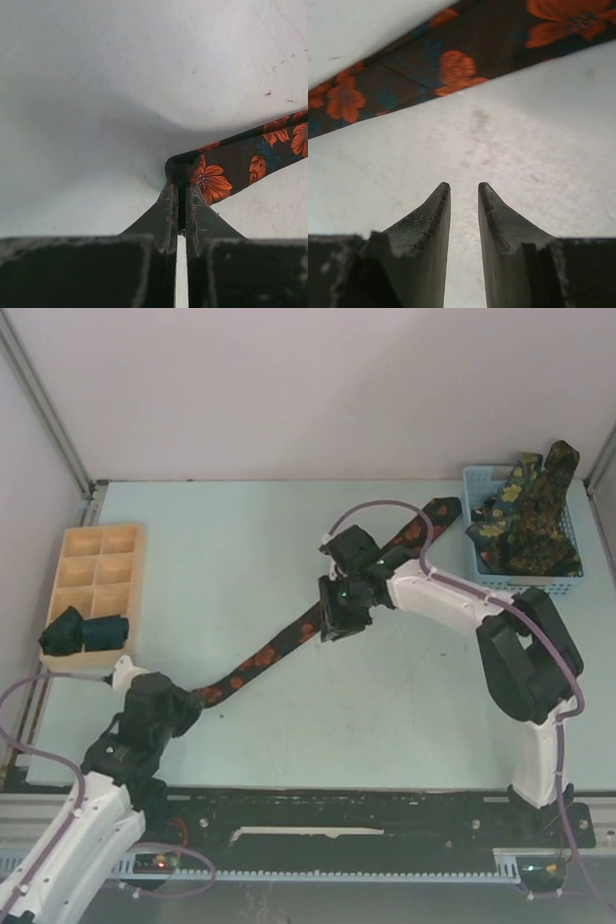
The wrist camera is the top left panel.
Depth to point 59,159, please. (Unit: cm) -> approx. 14.4 cm
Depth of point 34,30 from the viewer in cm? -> approx. 13.1 cm
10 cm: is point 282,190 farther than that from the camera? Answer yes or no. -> yes
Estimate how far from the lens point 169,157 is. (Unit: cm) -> approx. 17.5 cm
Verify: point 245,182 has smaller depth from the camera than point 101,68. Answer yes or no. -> no
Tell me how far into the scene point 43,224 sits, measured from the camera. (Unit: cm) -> approx. 14.5 cm
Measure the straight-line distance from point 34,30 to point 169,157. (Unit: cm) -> approx. 9.7 cm
